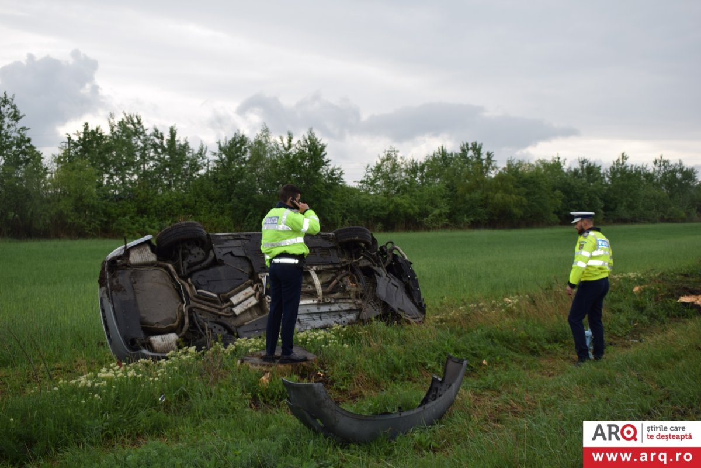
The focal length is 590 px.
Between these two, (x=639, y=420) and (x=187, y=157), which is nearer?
(x=639, y=420)

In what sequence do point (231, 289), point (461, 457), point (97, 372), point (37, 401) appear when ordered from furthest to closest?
point (231, 289)
point (97, 372)
point (37, 401)
point (461, 457)

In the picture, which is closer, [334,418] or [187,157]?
[334,418]

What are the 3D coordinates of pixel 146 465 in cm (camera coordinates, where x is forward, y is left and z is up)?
(411, 141, -160)

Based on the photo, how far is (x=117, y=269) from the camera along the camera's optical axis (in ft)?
25.0

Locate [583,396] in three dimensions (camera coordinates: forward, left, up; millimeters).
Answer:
(5430, -2128, -1482)

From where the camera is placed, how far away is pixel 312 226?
6.41 metres

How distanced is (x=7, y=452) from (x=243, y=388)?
2.06 meters

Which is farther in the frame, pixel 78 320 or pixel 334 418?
pixel 78 320

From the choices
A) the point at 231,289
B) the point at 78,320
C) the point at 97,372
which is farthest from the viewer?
the point at 78,320

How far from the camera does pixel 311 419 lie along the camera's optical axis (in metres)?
4.44

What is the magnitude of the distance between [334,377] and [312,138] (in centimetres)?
4350

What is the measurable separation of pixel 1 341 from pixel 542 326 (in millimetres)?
7614

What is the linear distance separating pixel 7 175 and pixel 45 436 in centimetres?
4378

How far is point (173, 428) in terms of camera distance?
509cm

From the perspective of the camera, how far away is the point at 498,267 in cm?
2014

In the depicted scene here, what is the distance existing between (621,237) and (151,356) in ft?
150

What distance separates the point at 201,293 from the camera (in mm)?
8164

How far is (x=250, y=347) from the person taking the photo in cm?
722

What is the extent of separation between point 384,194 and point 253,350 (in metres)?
60.4

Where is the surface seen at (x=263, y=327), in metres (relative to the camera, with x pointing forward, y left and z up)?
(8.05, 1.18, -1.27)

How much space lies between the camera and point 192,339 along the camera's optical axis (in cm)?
763

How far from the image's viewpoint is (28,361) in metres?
7.46
